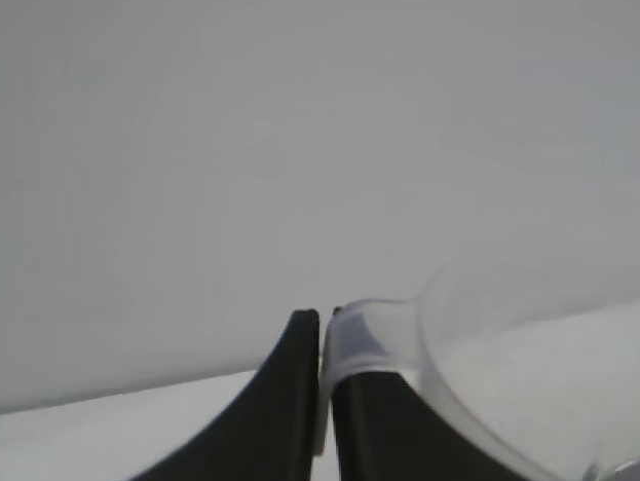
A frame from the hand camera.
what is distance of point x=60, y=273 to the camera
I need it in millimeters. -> Approx. 381 millimetres.
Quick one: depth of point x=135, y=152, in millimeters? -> Approx. 353 millimetres.
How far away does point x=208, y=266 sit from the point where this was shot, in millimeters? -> Approx. 399 millimetres.
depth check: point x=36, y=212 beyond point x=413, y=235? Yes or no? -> No.
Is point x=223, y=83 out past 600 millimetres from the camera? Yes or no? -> No.
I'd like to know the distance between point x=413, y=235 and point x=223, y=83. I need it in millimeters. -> Approx. 184 millimetres.
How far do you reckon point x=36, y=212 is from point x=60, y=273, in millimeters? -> Approx. 48 millimetres.
